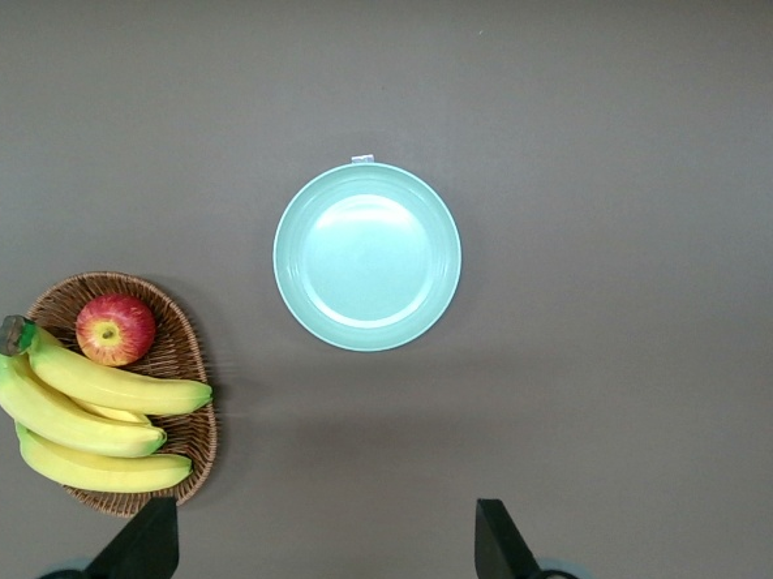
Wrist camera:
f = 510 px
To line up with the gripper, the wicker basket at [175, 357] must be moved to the right in this image.
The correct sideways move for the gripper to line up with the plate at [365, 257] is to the right.
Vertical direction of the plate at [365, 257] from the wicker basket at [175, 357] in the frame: up
